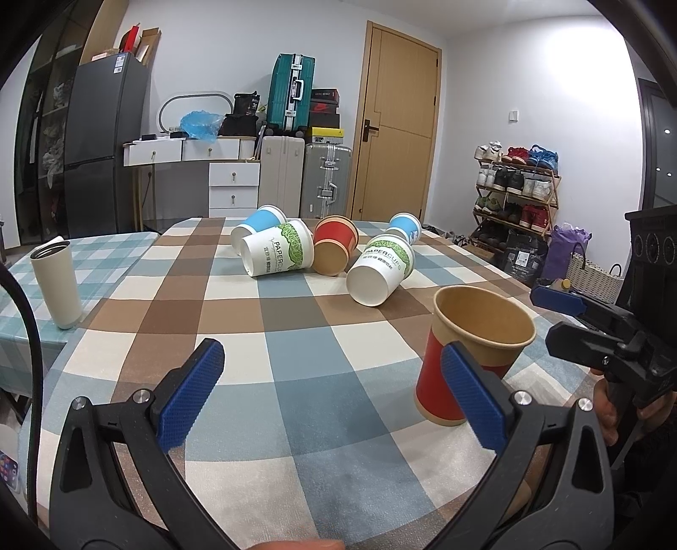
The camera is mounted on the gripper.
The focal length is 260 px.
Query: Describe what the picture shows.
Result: A gripper with blue pads is held over a table with a checkered cloth and several paper cups, in a room with suitcases, a wooden door and a shoe rack in the background.
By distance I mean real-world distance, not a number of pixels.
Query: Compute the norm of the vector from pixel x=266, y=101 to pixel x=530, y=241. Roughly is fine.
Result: 2.6 meters.
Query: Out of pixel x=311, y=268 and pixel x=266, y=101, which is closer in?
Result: Pixel x=311, y=268.
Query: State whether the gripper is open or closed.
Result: The gripper is open.
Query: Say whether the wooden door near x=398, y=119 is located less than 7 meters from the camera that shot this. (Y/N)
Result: Y.
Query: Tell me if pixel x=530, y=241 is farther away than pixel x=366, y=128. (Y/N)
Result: N.
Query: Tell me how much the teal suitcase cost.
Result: Can't tell from the photo.
